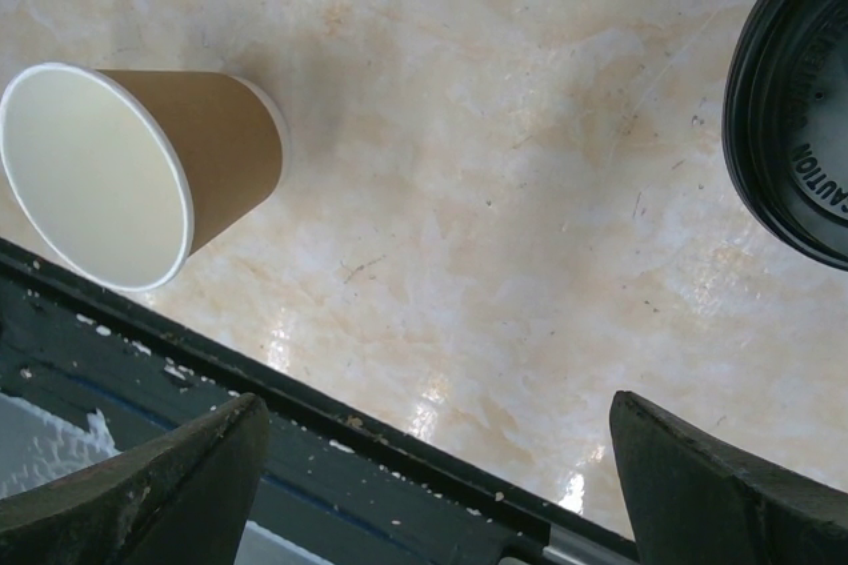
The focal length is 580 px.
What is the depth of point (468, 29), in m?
0.236
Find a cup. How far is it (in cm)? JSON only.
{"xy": [144, 149], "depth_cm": 20.3}
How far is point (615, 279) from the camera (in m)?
0.266
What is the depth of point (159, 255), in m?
0.224
